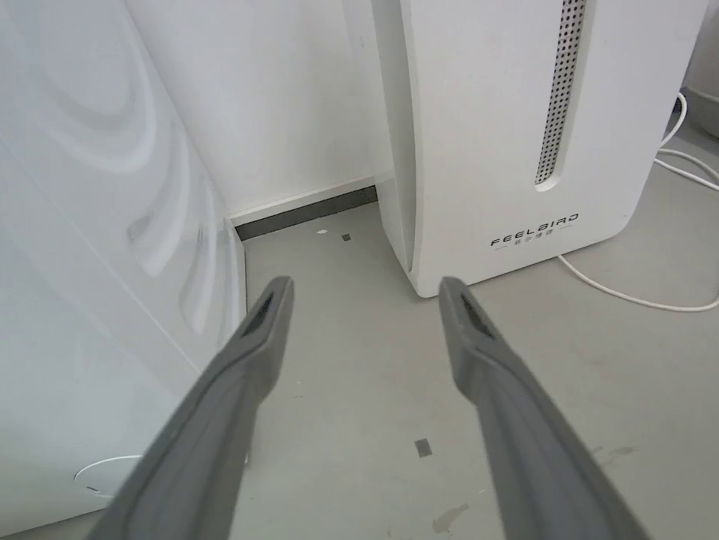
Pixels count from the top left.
Is the spot at pixel (255,510) farther from the camera than the spot at pixel (395,226), or is it the other way around?
Looks like the spot at pixel (395,226).
For this image, determine the depth of the white FEELBIRD appliance at (518,151). (Unit: centimetres) Roughly is fine.
Its depth is about 44 cm.
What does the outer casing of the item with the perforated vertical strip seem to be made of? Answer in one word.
Plastic
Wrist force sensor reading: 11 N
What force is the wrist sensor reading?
The wrist force sensor is reading 11 N.
Between the white FEELBIRD appliance at (518,151) and the spot at pixel (395,226), how far is it, in centimetres? Roughly is fine.
Best guess: 22 cm.
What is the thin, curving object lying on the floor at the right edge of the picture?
It is a white cord.
What's the depth to the spot at pixel (584,142), in centimetres? Roughly is fine.
It's about 46 cm away.
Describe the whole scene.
A gripper with two grey fingers points toward a grey floor near a white wall. A white appliance stands upright at the upper right, and a large, glossy white surface fills the left side. A few small dark square marks and some stains are visible on the floor.
